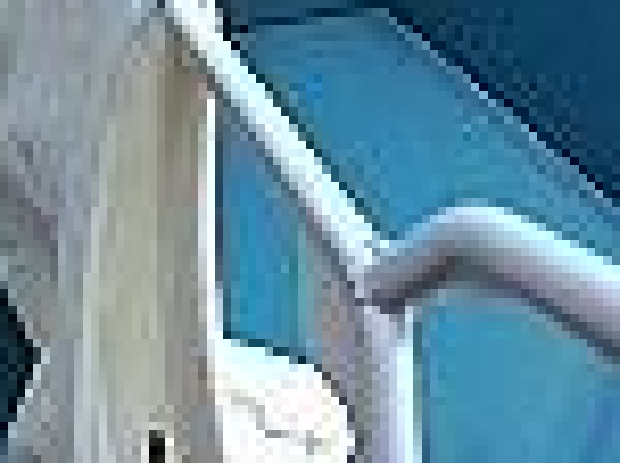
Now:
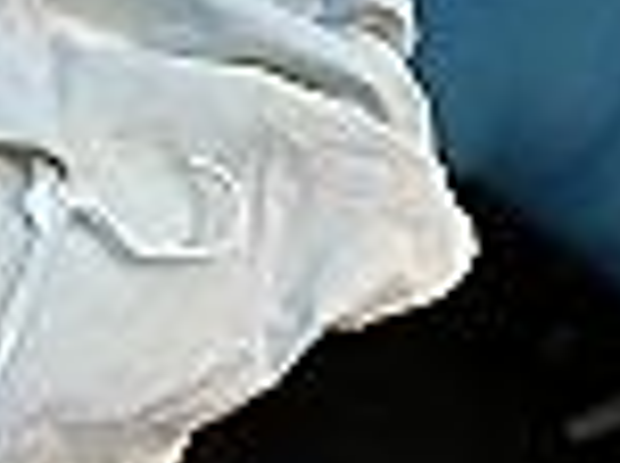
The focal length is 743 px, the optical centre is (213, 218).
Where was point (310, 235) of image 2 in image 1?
out of view
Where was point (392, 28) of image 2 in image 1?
[328, 449]
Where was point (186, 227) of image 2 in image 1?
out of view
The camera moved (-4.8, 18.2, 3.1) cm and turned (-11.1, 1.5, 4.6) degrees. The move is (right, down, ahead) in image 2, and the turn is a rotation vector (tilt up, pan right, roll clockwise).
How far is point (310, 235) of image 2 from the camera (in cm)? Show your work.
Same point in image 1: out of view, so can't triangulate
Depth ≈ 46.7 cm
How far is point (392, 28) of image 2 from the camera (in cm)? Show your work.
Same point in image 1: (328, 449)
Lens distortion: small
With the camera's turn undone = (328, 449) rotated by (11.1, -1.5, -4.6) degrees = (316, 289)
Disparity in y = 289 − 28 = 261 px
Pixels from centre = 289 − 218 = 71 px
Depth = (focal length × move down − pixels from centre × move ahead) / disparity = (743 × 18.2 − 71 × 3.1) / 261 = (13522.6 − 220.1) / 261 = 13302.5 / 261 = 51.0 cm
